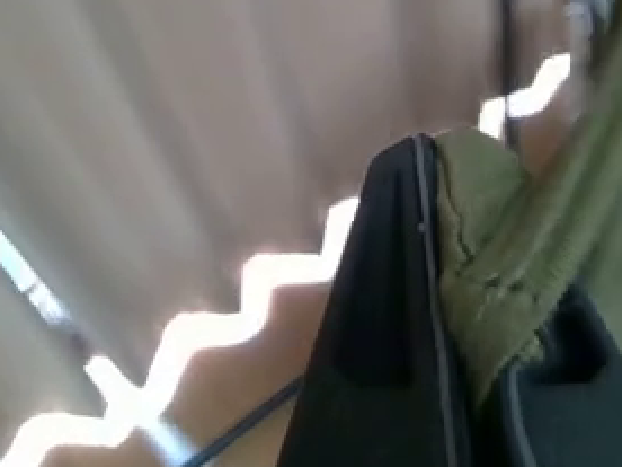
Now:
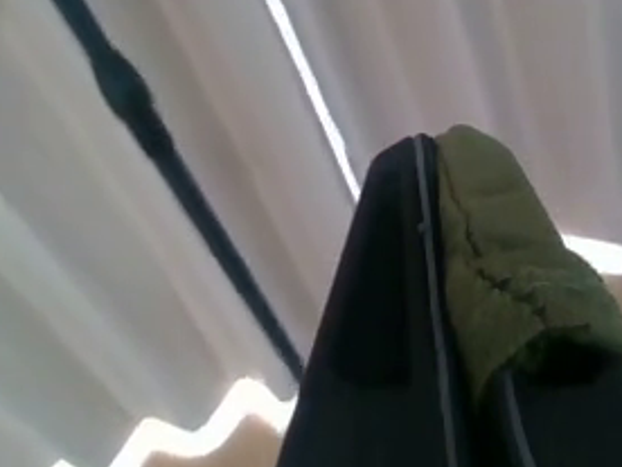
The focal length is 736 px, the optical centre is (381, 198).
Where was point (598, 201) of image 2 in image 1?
[288, 213]
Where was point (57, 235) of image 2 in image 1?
out of view
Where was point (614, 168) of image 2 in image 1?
[296, 176]
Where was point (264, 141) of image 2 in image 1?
out of view
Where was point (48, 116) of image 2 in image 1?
out of view
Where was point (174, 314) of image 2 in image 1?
out of view
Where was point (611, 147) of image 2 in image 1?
[291, 157]
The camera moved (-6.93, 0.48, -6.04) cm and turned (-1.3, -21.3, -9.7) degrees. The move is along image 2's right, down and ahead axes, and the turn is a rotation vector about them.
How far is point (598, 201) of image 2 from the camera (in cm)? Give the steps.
Match in image 1: (288, 213)
Lens distortion: small
With the camera's turn undone = (288, 213) rotated by (1.3, 21.3, 9.7) degrees = (565, 204)
Parallax in x = 565 - 598 = -33 px
Pixels from centre = 565 - 381 = 184 px
Depth = (focal length * move right - pixels from centre * move ahead) / parallax = (736 * (-6.93) - 184 * (-6.04)) / (-33) = (-5100.48 - (-1111.36)) / (-33) = -3989.12 / (-33) = 120.9 cm
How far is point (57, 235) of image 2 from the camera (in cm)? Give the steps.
Match in image 1: out of view, so can't triangulate
Depth by eye: about 95.9 cm
